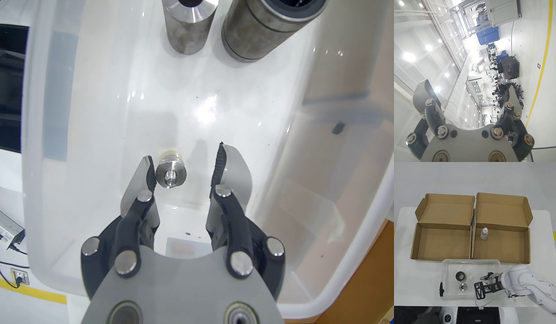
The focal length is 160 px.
The plain steel cylinder near [189, 21] appears at a camera distance of 0.093 m.
Along the camera's viewing axis, the point at [138, 250] is 0.061 m out.
The real-world distance between the point at [242, 220] and the point at [324, 39] is approximately 0.191 m.
Relative to the camera, the point at [315, 217] sits at a depth of 0.122 m.
When the point at [201, 123] and the point at [261, 235] are compared by camera distance, the farther is the point at [201, 123].
